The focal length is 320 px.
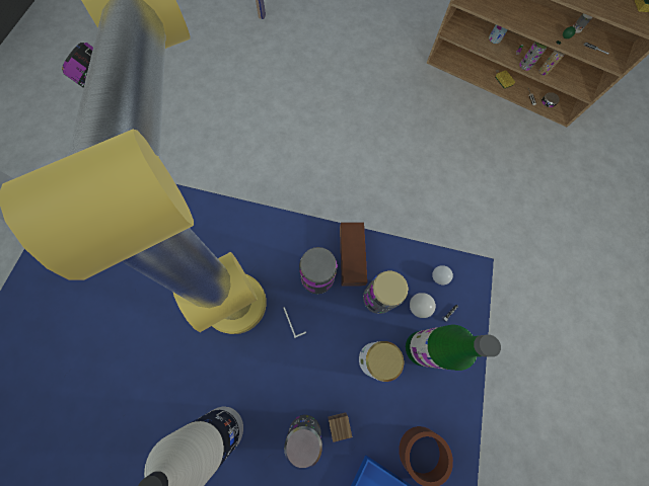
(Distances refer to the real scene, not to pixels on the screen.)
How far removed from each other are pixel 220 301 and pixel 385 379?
0.338 m

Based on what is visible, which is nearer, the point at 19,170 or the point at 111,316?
the point at 111,316

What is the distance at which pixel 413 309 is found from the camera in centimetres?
72.3

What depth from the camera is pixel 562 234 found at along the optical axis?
1.630 m

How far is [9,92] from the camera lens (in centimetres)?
181.0

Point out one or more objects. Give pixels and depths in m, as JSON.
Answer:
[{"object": "bottle", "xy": [449, 347], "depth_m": 0.525}, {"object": "jar", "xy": [317, 269], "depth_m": 0.652}, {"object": "ball", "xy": [442, 274], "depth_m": 0.745}]

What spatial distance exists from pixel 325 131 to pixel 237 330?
4.504 feet

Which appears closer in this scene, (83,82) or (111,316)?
(83,82)

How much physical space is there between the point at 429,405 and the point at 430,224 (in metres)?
1.077

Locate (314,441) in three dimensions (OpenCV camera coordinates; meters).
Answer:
(-0.017, 0.346, 0.560)

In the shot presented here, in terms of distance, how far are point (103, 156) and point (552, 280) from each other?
1.827 meters

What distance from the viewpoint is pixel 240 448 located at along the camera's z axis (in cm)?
65.9

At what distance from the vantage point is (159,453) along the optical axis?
1.412 feet

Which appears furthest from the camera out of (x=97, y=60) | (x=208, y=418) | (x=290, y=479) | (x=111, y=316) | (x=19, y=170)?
(x=19, y=170)

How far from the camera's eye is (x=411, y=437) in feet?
2.084

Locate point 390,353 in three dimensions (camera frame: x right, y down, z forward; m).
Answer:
(0.128, 0.214, 0.622)

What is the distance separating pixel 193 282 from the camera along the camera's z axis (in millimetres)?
438

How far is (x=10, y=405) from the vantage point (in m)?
0.671
